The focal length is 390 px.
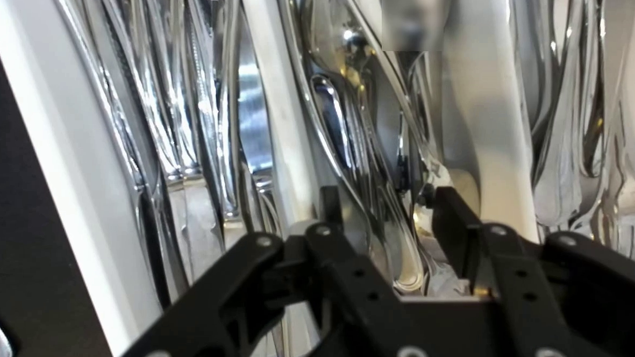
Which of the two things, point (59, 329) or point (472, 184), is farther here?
point (59, 329)

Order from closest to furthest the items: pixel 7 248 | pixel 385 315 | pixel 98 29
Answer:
pixel 385 315 < pixel 98 29 < pixel 7 248

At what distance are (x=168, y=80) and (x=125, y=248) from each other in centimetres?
8.1

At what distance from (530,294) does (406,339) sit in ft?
0.115

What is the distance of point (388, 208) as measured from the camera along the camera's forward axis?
0.209 m

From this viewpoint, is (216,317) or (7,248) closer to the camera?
(216,317)

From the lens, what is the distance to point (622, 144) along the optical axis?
210 mm

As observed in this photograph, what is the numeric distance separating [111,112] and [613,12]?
0.250m

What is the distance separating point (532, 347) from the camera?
2.80 inches

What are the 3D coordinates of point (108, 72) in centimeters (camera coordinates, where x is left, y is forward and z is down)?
(9.7, 18.3, -4.9)

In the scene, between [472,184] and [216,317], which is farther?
[472,184]

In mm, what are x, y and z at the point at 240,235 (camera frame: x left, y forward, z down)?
(39, 199, 29)

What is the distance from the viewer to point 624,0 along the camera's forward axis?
19.4cm

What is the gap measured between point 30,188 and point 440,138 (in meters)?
0.215

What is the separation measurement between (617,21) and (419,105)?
0.110m

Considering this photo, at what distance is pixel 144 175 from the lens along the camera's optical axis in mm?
194

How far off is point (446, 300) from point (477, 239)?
36 mm

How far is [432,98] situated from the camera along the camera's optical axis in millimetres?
196

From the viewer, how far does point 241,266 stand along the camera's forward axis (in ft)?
0.349

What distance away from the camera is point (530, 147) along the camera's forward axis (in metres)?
0.206

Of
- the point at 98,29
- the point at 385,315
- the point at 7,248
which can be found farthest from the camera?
the point at 7,248

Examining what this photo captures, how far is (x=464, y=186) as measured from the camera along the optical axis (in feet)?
0.658

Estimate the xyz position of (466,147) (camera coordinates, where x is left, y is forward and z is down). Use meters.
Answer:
(-0.075, 0.200, -0.016)
